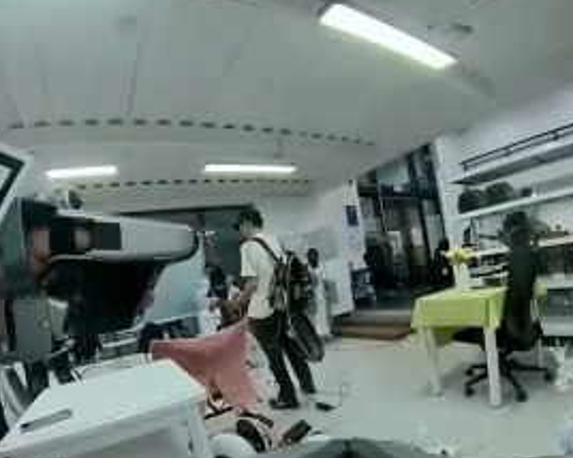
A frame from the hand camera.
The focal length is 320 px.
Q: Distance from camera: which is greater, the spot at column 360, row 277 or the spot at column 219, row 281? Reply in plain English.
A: The spot at column 360, row 277 lies farther out.
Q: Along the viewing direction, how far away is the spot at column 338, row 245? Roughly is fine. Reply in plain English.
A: Looks like 5.5 meters.
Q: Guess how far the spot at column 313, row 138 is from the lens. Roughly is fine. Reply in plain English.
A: Roughly 4.2 meters from the viewpoint.
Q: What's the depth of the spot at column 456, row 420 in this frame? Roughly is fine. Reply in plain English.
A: The depth is 1.5 meters.
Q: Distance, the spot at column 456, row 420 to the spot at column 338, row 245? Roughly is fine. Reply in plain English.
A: Close to 4.1 meters.
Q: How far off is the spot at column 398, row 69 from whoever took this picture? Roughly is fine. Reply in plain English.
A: About 2.8 meters from the camera.
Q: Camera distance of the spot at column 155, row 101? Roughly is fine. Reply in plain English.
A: Estimated at 2.9 meters.
